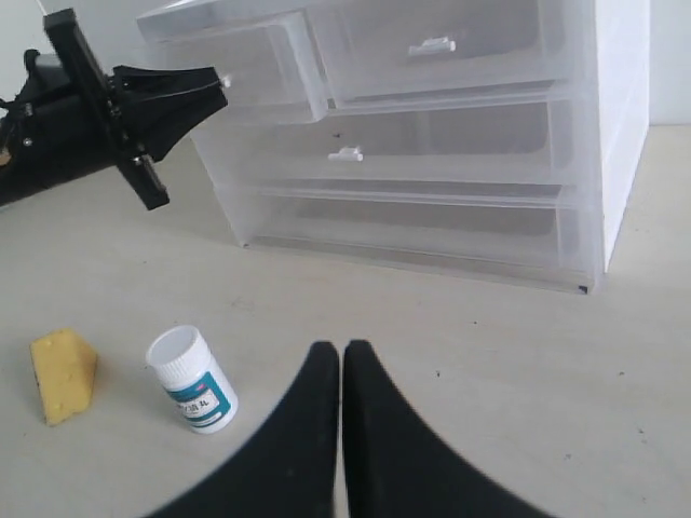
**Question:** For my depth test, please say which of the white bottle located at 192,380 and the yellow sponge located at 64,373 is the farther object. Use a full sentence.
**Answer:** Between the yellow sponge located at 64,373 and the white bottle located at 192,380, the one that lies farther from the camera is the yellow sponge.

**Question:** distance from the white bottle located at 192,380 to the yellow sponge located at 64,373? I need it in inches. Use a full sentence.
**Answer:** The direct distance between the white bottle located at 192,380 and the yellow sponge located at 64,373 works out to 6.2 inches.

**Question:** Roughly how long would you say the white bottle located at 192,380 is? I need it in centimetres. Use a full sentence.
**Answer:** Judging from the image, the white bottle located at 192,380 is about 7.6 centimetres long.

